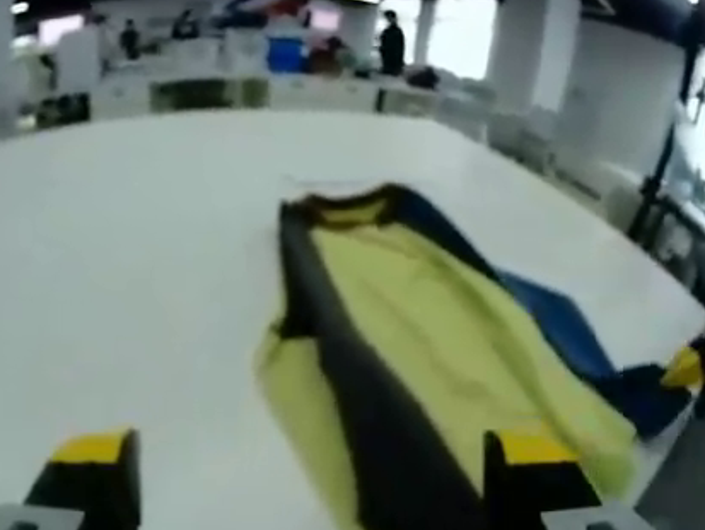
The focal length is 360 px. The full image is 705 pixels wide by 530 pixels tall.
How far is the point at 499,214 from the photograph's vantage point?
1.975 ft

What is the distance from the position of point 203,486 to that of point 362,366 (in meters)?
0.129

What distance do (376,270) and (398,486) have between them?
0.761ft

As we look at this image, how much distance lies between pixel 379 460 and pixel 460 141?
1.068 meters

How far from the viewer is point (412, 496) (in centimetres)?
16.8

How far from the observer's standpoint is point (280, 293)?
32.5 cm

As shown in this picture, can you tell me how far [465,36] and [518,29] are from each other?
6.885 ft

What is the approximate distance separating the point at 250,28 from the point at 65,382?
22.285 feet

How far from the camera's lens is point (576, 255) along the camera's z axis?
53.1cm

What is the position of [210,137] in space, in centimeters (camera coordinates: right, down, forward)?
(-29.8, -27.8, 70.7)

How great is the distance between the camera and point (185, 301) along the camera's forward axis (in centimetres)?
29.2

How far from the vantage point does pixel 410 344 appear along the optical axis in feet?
0.968

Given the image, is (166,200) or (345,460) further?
(166,200)

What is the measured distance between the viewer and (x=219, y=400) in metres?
0.219

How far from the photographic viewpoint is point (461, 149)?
3.166 feet

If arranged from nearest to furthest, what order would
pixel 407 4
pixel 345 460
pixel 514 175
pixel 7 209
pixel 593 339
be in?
pixel 345 460 → pixel 593 339 → pixel 7 209 → pixel 514 175 → pixel 407 4

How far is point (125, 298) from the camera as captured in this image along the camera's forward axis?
0.278m

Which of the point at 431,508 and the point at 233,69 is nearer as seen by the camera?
the point at 431,508

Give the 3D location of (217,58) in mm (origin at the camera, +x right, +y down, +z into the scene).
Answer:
(-848, -1381, 2011)

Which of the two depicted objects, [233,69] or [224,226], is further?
[233,69]

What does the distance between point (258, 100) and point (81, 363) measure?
8.461 feet

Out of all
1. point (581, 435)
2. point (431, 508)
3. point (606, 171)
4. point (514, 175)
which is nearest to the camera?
point (431, 508)

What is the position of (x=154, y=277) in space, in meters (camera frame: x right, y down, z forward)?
(-0.188, 0.011, 0.310)
